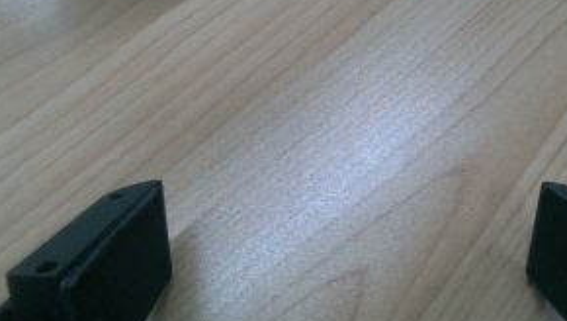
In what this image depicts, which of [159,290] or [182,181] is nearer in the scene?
[159,290]

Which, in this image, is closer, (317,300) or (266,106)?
(317,300)

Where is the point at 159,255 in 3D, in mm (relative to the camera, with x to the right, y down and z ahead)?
(-25, 19, 85)

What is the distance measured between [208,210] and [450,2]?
0.352 feet

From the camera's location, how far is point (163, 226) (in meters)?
0.087

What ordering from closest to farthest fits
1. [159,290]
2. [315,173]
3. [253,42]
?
[159,290] → [315,173] → [253,42]

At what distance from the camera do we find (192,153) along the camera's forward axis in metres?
0.120

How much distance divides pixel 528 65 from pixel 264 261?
0.101m

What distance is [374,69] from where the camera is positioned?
0.131m

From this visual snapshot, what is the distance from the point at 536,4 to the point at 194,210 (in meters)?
0.132

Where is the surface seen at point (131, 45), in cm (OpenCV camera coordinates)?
(-4.9, -3.7, 14.1)

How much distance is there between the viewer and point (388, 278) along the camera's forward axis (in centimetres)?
9.9

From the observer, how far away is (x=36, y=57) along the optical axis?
14.1 centimetres

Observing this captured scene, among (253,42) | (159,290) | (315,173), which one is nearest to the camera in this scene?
(159,290)

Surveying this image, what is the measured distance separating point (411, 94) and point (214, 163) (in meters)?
0.061

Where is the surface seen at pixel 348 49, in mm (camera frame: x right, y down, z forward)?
(21, -35, 135)

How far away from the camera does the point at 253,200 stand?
4.38 inches

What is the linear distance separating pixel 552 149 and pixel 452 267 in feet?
0.153

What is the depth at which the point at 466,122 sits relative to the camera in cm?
11.9

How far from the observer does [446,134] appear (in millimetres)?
118

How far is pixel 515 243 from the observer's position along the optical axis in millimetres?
101

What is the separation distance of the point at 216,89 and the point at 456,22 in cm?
8.2

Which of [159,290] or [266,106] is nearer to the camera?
[159,290]
